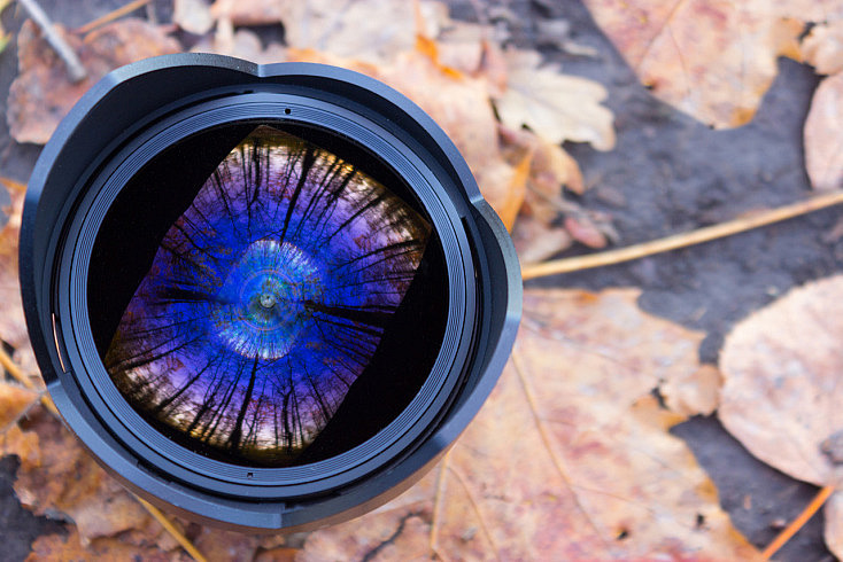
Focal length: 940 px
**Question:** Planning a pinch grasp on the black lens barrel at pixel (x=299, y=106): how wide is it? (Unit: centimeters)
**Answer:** 9.2 cm

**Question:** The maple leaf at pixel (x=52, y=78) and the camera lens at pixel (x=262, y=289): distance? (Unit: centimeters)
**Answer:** 8.5 cm

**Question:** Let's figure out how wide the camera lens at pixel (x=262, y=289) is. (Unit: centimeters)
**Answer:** 9.3 cm

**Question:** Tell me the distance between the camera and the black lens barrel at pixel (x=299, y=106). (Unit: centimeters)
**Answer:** 17.9 cm

